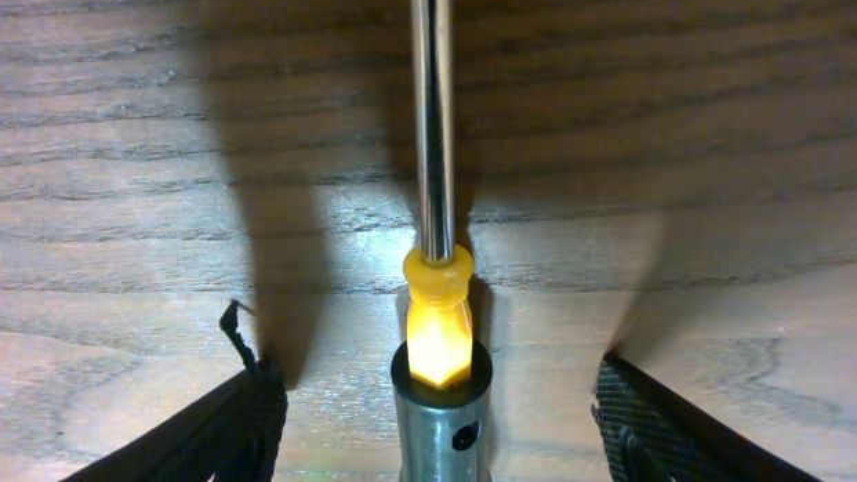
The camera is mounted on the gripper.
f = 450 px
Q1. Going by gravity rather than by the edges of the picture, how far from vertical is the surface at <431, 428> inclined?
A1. Roughly 80°

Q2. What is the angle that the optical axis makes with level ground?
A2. Roughly 53°

